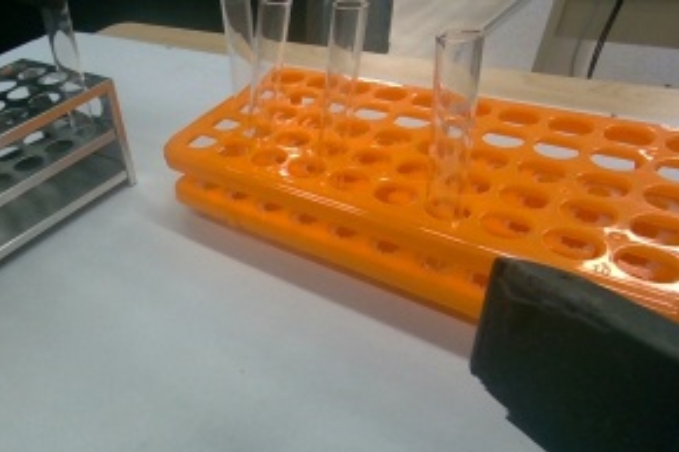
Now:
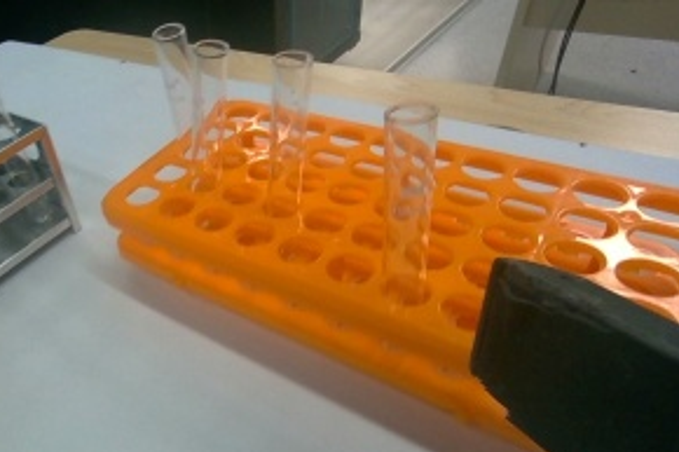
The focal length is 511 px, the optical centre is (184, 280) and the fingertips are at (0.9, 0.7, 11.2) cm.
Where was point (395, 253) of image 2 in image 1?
[437, 181]
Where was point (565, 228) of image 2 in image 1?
[596, 161]
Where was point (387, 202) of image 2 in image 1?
[429, 143]
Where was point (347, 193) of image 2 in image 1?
[392, 137]
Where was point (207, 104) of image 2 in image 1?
[263, 67]
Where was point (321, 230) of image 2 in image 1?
[369, 164]
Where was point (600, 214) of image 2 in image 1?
[630, 150]
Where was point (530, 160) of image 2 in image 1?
[563, 111]
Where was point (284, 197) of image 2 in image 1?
[333, 141]
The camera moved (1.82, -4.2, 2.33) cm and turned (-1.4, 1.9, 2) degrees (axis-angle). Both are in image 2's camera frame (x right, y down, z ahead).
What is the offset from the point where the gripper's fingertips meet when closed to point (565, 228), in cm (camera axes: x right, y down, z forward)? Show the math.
Same point in image 1: (596, 161)
Lens distortion: small
With the camera's turn undone = (596, 161) rotated by (1.4, -1.9, -2) degrees = (567, 137)
Parallax in y = 137 − 228 = -91 px
Pixels from centre = 137 − 280 = -143 px
Depth = (focal length × move down − pixels from centre × move ahead) / parallax = (511 × (-4.2) − (-143) × 2.33) / (-91) = (-2146.2 − (-333.19)) / (-91) = -1813.01 / (-91) = 19.9 cm
Right of the camera ≈ 15.0 cm
Down from the camera ≈ -2.1 cm
From the fingertips = (right, down, depth) − fingertips = (15.0, -2.1, 19.9) − (0.9, 0.7, 11.2) = (14.1, -2.8, 8.7) cm
Would closing now pinch that exact spot? no
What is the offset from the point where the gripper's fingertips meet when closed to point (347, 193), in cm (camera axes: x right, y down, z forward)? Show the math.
Same point in image 1: (392, 137)
Lens distortion: small
With the camera's turn undone = (392, 137) rotated by (1.4, -1.9, -2) degrees = (369, 118)
Parallax in y = 118 − 193 = -75 px
Pixels from centre = 118 − 280 = -162 px
Depth = (focal length × move down − pixels from centre × move ahead) / parallax = (511 × (-4.2) − (-162) × 2.33) / (-75) = (-2146.2 − (-377.46)) / (-75) = -1768.74 / (-75) = 23.6 cm
Right of the camera = (x − centre x) × depth / focal length = (347 − 184) × 23.6 / 511 = 7.5 cm
Down from the camera = (y − centre y) × depth / focal length = (193 − 280) × 23.6 / 511 = -4.0 cm
From the fingertips = (right, down, depth) − fingertips = (7.5, -4.0, 23.6) − (0.9, 0.7, 11.2) = (6.6, -4.7, 12.4) cm
Would closing now pinch that exact spot? no
